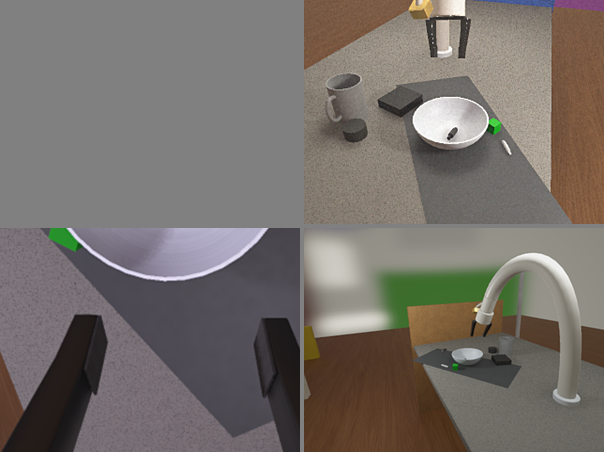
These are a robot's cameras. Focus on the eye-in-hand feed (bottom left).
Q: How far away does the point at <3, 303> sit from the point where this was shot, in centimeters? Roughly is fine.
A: 39 cm.
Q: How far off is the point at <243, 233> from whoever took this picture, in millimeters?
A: 234 mm.
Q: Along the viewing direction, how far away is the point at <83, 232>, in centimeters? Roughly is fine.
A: 26 cm.
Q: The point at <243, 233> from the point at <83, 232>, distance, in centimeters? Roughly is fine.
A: 13 cm.
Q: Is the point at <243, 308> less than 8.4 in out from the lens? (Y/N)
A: N.
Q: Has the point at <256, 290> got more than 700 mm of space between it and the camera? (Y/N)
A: N.
